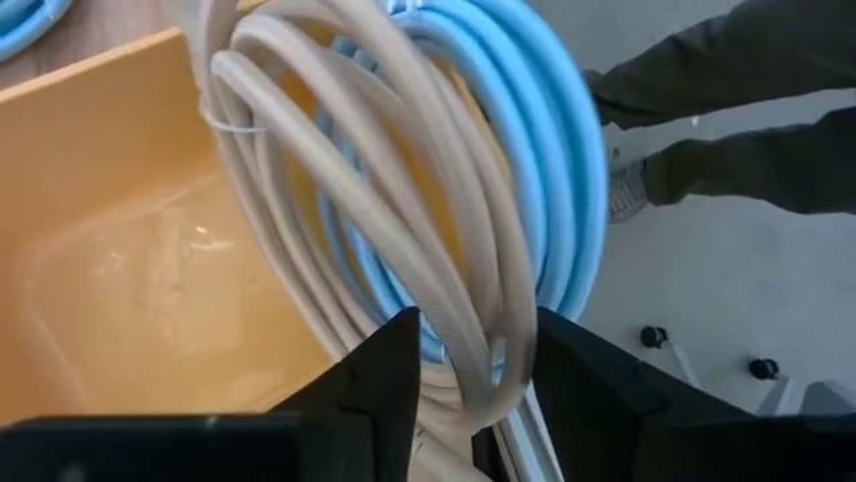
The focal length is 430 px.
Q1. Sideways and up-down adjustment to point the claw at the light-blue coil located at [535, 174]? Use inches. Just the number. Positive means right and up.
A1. [0.6, 1.4]

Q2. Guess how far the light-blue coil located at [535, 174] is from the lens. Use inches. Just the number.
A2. 4.0

